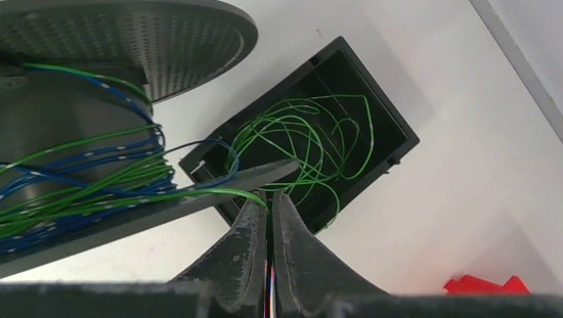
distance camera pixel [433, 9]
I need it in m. 0.496m
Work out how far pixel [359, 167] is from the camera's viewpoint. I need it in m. 0.414m
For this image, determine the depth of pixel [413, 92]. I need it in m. 0.485m
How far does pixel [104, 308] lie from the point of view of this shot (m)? 0.032m
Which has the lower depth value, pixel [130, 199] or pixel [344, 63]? pixel [130, 199]
